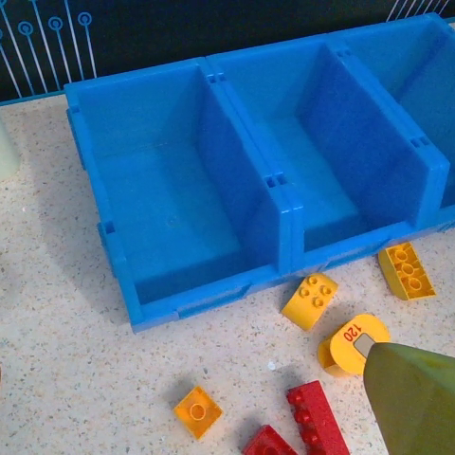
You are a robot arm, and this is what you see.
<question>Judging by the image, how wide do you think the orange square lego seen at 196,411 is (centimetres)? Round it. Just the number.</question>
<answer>3</answer>
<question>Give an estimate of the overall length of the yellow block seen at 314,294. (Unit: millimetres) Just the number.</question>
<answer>59</answer>
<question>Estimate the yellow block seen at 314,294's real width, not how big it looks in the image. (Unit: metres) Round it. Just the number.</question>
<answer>0.03</answer>
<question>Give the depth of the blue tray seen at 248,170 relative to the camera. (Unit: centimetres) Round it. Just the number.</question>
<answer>34</answer>
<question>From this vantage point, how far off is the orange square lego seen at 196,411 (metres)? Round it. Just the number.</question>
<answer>0.32</answer>
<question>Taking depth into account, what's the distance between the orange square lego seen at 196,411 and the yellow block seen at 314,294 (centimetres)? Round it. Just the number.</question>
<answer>16</answer>
